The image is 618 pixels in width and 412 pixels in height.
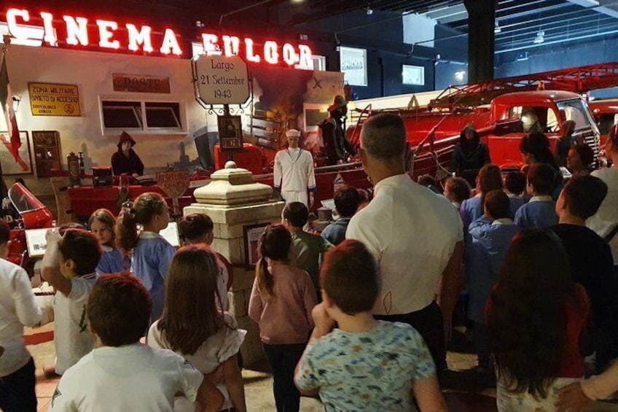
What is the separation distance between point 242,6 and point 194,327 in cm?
1911

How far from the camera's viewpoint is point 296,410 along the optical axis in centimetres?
299

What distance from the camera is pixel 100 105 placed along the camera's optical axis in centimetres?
1207

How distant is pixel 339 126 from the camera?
9.15 metres

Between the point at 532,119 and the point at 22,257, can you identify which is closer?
the point at 22,257

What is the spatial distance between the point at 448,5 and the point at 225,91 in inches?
711

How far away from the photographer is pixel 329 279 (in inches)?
62.4

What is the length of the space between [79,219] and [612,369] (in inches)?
371

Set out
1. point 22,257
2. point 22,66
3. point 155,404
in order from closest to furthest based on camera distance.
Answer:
1. point 155,404
2. point 22,257
3. point 22,66

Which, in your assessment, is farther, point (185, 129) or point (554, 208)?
point (185, 129)

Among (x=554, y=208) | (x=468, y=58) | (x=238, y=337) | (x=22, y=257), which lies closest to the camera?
(x=238, y=337)

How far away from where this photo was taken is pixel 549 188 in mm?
3664

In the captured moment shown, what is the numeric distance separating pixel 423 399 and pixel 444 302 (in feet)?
2.51

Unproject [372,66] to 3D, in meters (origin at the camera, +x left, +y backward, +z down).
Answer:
(-3.28, -23.98, -7.23)

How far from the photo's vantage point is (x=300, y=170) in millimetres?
7059

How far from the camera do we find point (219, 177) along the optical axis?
407cm

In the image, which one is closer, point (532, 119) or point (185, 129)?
point (532, 119)

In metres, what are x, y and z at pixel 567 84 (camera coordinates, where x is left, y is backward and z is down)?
(-7.65, -13.66, -3.58)

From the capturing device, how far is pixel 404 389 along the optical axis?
1576 mm

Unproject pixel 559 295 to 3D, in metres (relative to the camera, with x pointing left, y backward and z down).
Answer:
(-0.99, -1.82, 0.35)

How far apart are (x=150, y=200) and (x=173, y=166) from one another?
10.8 m

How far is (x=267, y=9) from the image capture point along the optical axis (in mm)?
20141

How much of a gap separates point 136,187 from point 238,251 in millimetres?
4975
